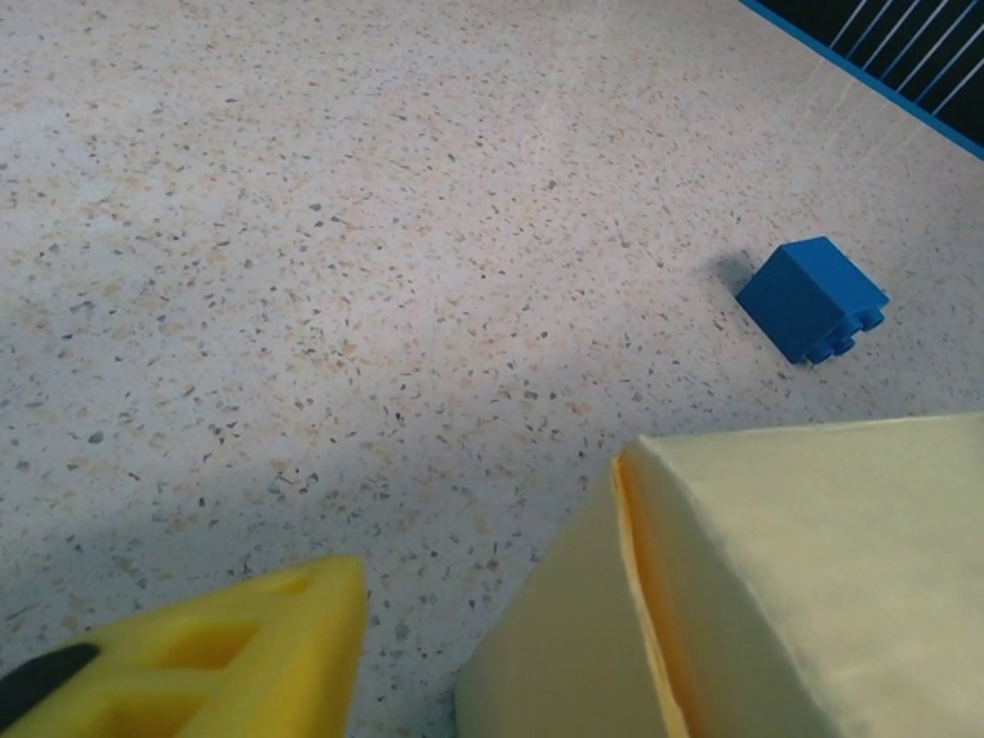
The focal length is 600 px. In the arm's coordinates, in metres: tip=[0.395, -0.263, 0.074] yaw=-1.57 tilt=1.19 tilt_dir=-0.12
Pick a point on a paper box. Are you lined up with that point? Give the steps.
Paper box: pixel (800, 585)
Spot straight below the gripper: (500, 588)
Gap right in the picture ≈ 0.014 m
Gap up in the picture ≈ -0.014 m
Picture right, in the arm's axes = (cos(yaw), sin(yaw)) = (cos(-1.57), sin(-1.57)) = (0.001, -1.000)
Picture up, in the arm's axes = (-sin(yaw), cos(yaw)) = (1.000, 0.001)
Move = gap right × picture right + gap up × picture up = 0.014 × (0.001, -1.000) + (-0.014) × (1.000, 0.001) = (-0.014, -0.014) m
Goal = tip + move = (0.395, -0.263) + (-0.014, -0.014) = (0.381, -0.277) m
Length of the move = √((-0.014)² + (-0.014)²) = 0.01980 m
Lined up (within 0.02 m)? 0.01980 < 0.02, so yes
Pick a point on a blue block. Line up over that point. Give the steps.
Blue block: pixel (811, 300)
Spot straight below the gripper: (500, 588)
Gap right in the picture ≈ 0.135 m
Gap up in the picture ≈ 0.139 m
Picture right, in the arm's axes = (cos(yaw), sin(yaw)) = (cos(-1.57), sin(-1.57)) = (0.001, -1.000)
Picture up, in the arm's axes = (-sin(yaw), cos(yaw)) = (1.000, 0.001)
Move = gap right × picture right + gap up × picture up = 0.135 × (0.001, -1.000) + 0.139 × (1.000, 0.001) = (0.139, -0.135) m
Goal = tip + move = (0.395, -0.263) + (0.139, -0.135) = (0.534, -0.398) m
Length of the move = √(0.139² + (-0.135)²) = 0.194 m
Lined up before moving (within 0.02 m)? 0.194 ≥ 0.02, so no
